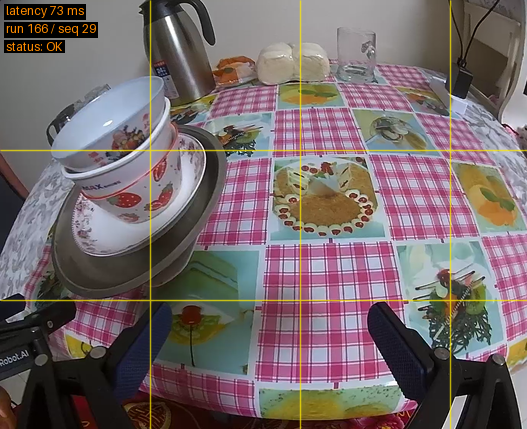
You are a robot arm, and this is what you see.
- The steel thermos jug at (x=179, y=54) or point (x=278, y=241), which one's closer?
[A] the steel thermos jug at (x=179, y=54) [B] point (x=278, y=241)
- [B]
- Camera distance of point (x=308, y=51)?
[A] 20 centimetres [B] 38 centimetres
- [B]
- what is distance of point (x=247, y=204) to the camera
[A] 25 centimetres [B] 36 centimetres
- [A]
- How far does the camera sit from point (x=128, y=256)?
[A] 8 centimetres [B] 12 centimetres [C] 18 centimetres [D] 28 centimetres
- [C]
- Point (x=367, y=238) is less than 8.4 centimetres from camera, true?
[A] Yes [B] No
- [B]
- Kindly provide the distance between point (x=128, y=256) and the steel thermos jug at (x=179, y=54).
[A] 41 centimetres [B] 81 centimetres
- [A]
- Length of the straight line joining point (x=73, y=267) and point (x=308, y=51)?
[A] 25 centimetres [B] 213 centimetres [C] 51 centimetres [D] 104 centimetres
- [C]
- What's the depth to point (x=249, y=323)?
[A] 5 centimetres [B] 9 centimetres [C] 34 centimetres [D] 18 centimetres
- [D]
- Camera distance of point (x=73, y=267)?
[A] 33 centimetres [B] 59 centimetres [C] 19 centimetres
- [C]
